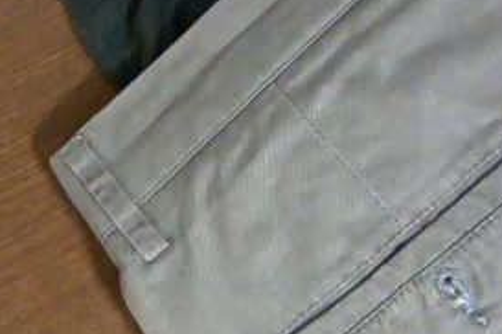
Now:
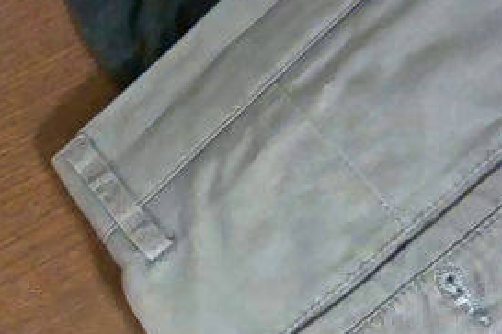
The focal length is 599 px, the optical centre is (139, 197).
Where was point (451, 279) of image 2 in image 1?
[449, 280]
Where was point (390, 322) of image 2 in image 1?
[388, 322]
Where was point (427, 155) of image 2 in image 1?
[425, 155]
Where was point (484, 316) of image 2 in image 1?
[482, 317]
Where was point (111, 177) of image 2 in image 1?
[108, 177]
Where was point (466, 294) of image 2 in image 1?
[464, 295]
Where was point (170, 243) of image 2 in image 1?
[167, 244]
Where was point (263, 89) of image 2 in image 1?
[261, 89]
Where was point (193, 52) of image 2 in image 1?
[191, 52]
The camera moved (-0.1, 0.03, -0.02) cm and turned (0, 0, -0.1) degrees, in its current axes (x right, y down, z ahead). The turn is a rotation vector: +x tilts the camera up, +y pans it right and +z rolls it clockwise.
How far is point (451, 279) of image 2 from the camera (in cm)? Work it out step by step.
Same point in image 1: (449, 280)
Lens distortion: small
With the camera's turn undone = (449, 280) rotated by (0, 0, 0.1) degrees = (449, 281)
Disparity in x = 449 - 451 = -2 px, too small to triangulate
Depth by eye ~ 20.3 cm
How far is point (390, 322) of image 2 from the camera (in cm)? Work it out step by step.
Same point in image 1: (388, 322)
Lens distortion: small
With the camera's turn undone = (388, 322) rotated by (0, 0, 0.1) degrees = (388, 322)
Disparity in x = 388 - 390 = -2 px, too small to triangulate
Depth by eye ~ 20.5 cm
